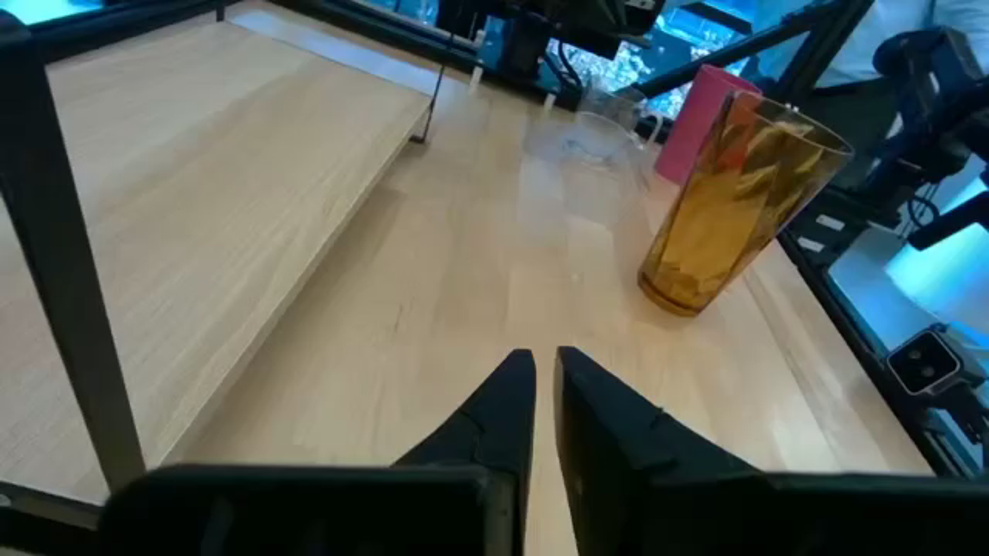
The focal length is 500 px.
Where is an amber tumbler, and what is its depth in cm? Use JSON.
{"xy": [770, 156], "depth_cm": 31.9}
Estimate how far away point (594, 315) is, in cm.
37.1
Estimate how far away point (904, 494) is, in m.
0.03
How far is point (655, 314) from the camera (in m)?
0.40
